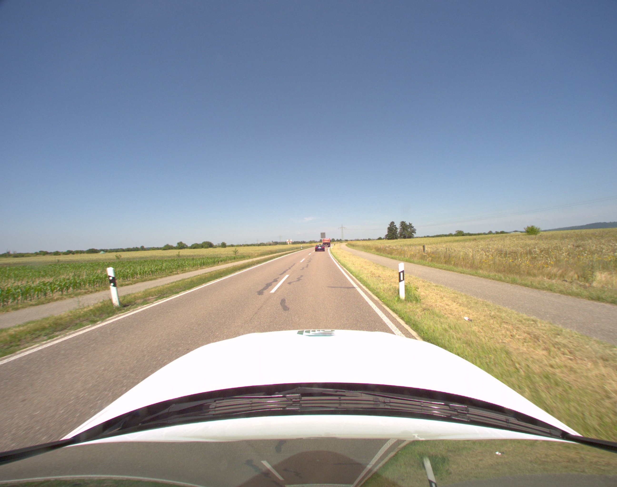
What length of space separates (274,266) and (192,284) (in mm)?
7029

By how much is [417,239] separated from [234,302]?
199 ft

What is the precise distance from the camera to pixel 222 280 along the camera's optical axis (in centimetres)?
994

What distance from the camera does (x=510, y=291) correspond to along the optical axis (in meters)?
7.81

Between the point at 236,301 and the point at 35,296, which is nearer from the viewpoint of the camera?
the point at 236,301

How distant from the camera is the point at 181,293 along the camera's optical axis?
24.2 feet

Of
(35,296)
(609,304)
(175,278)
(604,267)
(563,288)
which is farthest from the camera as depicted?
(175,278)

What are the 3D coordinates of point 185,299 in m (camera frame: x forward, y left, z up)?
(6.57, 3.62, -1.61)

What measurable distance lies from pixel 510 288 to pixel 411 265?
8729 mm

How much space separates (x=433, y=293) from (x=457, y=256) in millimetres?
10730

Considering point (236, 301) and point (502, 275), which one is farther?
point (502, 275)

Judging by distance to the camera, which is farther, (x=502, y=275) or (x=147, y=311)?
(x=502, y=275)

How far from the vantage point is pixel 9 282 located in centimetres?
1737

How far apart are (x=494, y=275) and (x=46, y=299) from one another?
18.7m

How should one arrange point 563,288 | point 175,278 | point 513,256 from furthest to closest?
point 175,278, point 513,256, point 563,288

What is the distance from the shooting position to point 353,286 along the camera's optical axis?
26.4ft

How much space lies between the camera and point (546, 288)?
7.81 meters

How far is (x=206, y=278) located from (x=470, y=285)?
1107 centimetres

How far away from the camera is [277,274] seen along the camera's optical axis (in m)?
11.3

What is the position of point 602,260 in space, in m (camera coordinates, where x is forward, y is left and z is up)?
(9.11, -11.42, -0.70)

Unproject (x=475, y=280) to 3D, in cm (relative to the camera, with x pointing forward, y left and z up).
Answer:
(1002, -707, -165)

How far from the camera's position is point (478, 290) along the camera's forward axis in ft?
27.0

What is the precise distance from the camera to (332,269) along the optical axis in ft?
45.1
